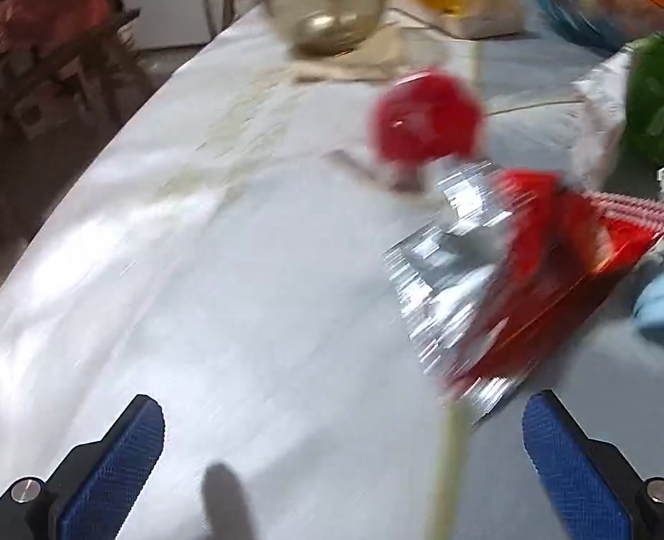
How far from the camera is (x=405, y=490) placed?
0.119 metres

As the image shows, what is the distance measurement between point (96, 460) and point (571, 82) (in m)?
0.357

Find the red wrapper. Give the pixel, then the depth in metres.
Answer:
[521,273], 0.115 metres

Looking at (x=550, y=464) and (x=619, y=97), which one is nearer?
(x=550, y=464)

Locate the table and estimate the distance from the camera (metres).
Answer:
(200, 280), 0.175 metres

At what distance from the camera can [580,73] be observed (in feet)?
0.957

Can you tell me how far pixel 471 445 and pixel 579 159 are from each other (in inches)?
6.15

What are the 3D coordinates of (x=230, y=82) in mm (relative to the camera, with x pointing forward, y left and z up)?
(292, 74, 134)

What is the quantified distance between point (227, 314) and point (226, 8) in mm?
2083

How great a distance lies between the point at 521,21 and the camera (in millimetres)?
342

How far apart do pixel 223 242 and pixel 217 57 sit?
0.220 m

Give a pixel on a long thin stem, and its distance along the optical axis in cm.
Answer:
(437, 529), 11.0 cm

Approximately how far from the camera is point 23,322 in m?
0.165

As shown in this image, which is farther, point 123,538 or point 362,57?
point 362,57

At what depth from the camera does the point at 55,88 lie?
5.335 ft

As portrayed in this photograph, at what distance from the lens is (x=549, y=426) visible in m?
0.089

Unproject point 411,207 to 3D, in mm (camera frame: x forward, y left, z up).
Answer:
(195, -36, 28)

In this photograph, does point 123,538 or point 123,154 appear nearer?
point 123,538

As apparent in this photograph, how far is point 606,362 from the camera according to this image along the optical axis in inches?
5.47

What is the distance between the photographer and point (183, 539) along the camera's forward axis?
11.0cm
